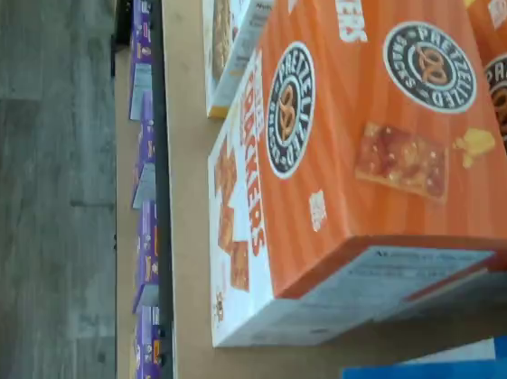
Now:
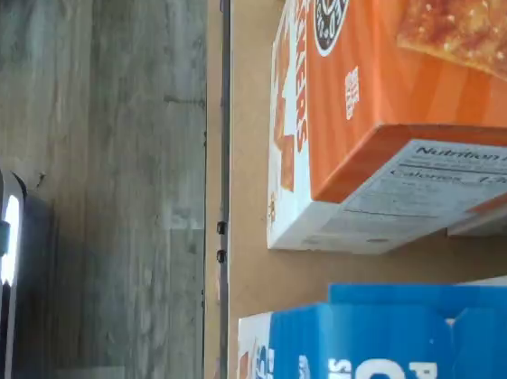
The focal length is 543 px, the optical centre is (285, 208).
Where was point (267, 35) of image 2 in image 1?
[203, 151]
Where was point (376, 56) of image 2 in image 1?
[340, 184]
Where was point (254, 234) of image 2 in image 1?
[200, 334]
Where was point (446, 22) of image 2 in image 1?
[389, 159]
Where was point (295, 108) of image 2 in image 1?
[248, 218]
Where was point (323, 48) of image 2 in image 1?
[281, 172]
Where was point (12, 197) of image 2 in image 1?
out of view
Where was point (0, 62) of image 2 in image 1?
out of view
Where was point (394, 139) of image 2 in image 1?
[358, 246]
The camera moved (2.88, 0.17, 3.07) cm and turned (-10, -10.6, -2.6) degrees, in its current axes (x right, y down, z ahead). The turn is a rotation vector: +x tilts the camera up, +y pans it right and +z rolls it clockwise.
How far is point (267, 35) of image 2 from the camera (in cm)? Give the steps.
Same point in image 1: (203, 151)
Lens distortion: small
Without the rotation = (203, 151) rotated by (10, 10.6, 2.6) degrees = (308, 52)
Shift in x = 308 - 267 = 41 px
Pixels from centre = 308 - 285 = 23 px
Depth = (focal length * move right - pixels from centre * move ahead) / shift = (543 * 2.88 - 23 * 3.07) / 41 = (1563.84 - 70.61) / 41 = 1493.23 / 41 = 36.4 cm
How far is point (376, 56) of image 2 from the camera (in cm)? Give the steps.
Same point in image 1: (340, 184)
Lens distortion: small
Without the rotation = (340, 184) rotated by (10, 10.6, 2.6) degrees = (451, 89)
Shift in x = 451 - 376 = 75 px
Pixels from centre = 451 - 285 = 166 px
Depth = (focal length * move right - pixels from centre * move ahead) / shift = (543 * 2.88 - 166 * 3.07) / 75 = (1563.84 - 509.62) / 75 = 1054.22 / 75 = 14.1 cm
